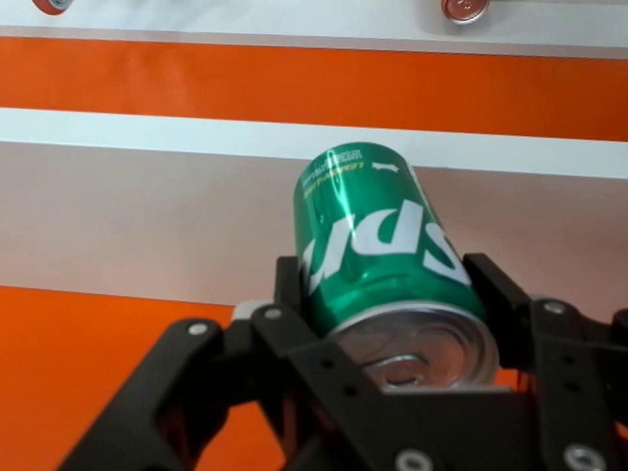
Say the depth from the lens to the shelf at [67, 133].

27 cm

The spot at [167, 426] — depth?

9 cm

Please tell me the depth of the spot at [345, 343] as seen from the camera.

13 cm

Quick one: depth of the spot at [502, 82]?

63 cm

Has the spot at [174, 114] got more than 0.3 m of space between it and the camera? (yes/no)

Yes

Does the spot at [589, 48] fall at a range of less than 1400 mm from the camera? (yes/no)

Yes

